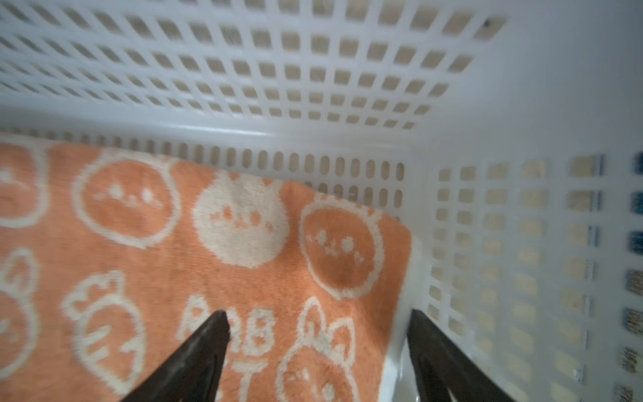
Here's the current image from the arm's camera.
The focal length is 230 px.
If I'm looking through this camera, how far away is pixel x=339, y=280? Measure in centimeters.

12.8 cm.

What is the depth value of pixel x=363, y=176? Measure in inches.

5.6 in.

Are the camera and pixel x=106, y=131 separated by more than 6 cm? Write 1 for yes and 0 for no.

1

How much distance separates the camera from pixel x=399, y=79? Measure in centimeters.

9.9 cm.

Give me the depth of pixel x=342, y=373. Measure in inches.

4.9 in.

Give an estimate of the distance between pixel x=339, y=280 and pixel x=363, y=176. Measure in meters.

0.060 m.

